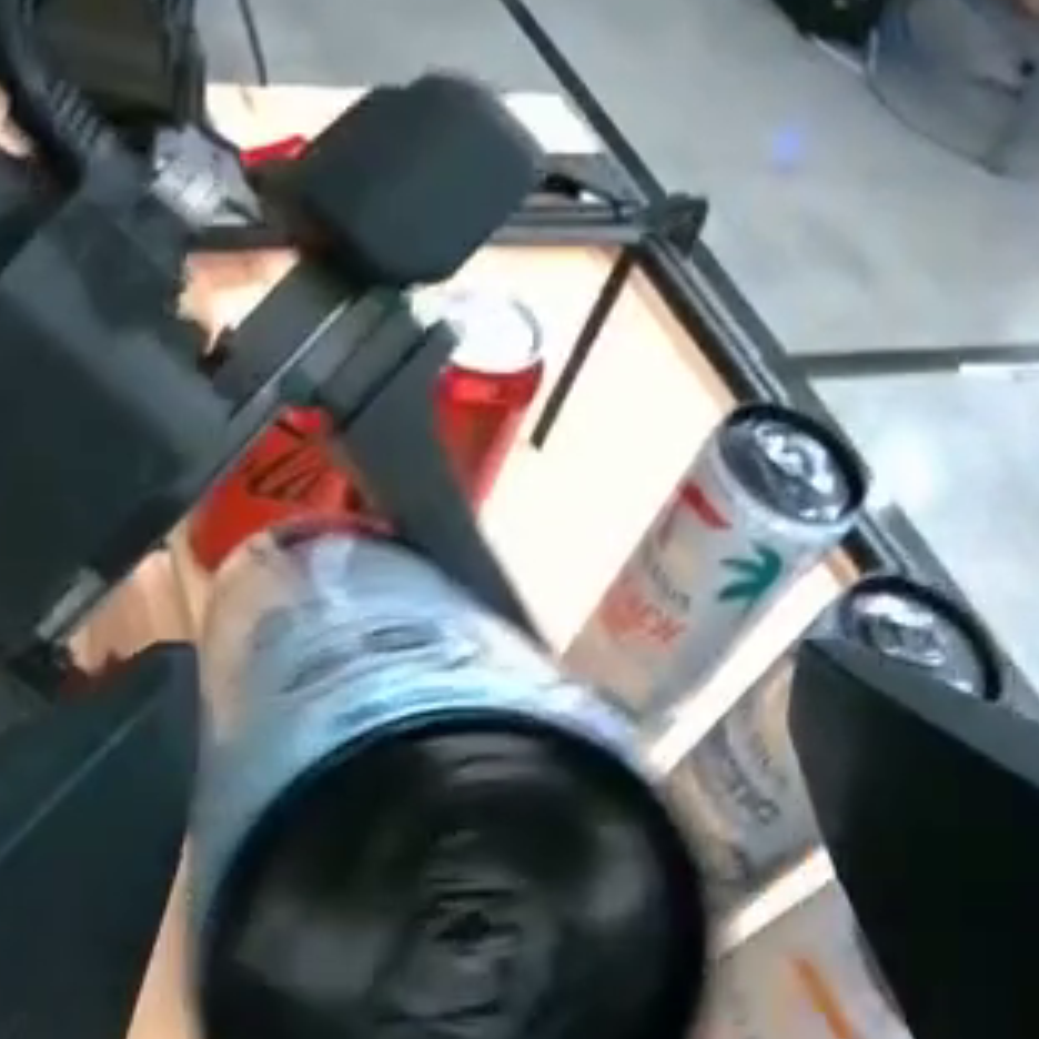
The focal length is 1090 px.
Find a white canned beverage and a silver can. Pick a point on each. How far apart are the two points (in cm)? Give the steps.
White canned beverage: pixel (764, 507), depth: about 35.3 cm
Silver can: pixel (740, 800), depth: about 36.5 cm
Offset across the image: about 9.9 cm
Depth offset = 36.5 - 35.3 = 1.2 cm
Straight-line distance = sqrt(offset across the image^2 + depth offset^2) = sqrt(9.9^2 + 1.2^2) = 10.0 cm
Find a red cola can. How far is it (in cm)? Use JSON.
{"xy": [281, 484], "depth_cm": 40.1}
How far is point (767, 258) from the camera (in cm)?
250.0
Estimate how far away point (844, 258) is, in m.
2.588
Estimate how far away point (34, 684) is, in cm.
18.4
